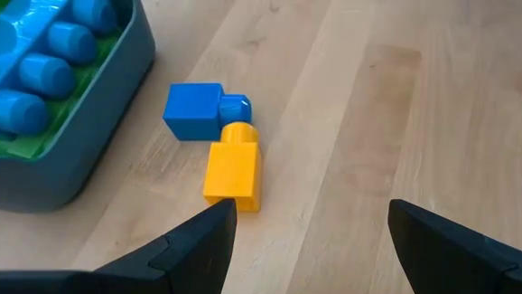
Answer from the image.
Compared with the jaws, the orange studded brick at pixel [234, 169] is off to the left.
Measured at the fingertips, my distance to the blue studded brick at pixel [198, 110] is 13.3 centimeters.
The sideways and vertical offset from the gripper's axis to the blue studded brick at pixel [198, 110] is 7.2 centimeters to the left and 2.2 centimeters up.
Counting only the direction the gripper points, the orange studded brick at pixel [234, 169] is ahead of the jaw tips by 7.7 centimeters.
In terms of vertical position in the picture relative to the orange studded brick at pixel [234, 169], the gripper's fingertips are further down.
